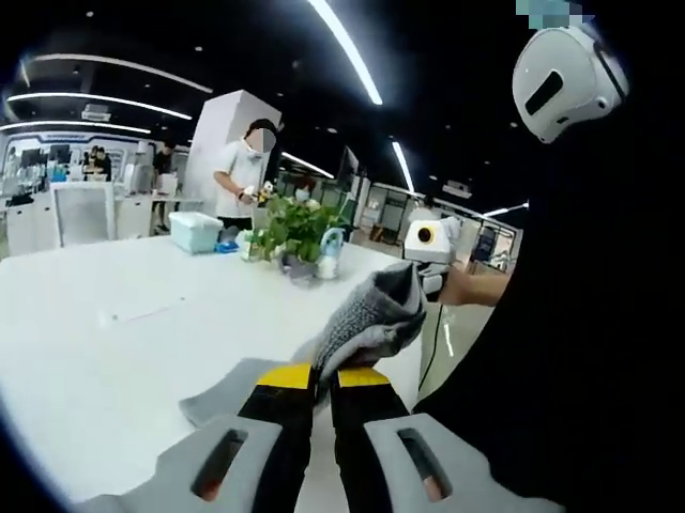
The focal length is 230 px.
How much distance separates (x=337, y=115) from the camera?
3256 millimetres

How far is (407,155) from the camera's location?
4098mm

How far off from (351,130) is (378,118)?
779 mm

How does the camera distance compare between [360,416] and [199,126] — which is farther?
[199,126]

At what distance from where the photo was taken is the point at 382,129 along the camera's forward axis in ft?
11.05

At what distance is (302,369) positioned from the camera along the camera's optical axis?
0.10 meters

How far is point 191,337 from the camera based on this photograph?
370mm

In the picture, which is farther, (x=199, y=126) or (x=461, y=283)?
(x=199, y=126)

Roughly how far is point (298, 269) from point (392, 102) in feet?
9.55

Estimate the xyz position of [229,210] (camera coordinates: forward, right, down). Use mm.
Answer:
(1515, -742, -361)

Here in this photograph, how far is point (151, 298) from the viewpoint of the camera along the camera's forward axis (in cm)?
42.9

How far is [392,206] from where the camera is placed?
5401mm

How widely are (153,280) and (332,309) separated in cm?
55.0

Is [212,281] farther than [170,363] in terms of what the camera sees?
Yes

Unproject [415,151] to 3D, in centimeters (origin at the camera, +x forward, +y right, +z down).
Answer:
(381.2, 163.7, -209.2)

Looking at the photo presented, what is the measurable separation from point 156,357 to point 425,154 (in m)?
4.66

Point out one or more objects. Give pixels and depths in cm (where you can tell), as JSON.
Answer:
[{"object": "grey knitted towel", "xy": [369, 310], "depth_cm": 11.7}, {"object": "person", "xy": [242, 176], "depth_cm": 149.0}, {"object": "white table", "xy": [108, 353]}, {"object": "teal box", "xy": [195, 231], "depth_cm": 76.1}, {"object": "potted plant", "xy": [294, 231], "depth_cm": 85.8}]

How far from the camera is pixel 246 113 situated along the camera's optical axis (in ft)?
9.05
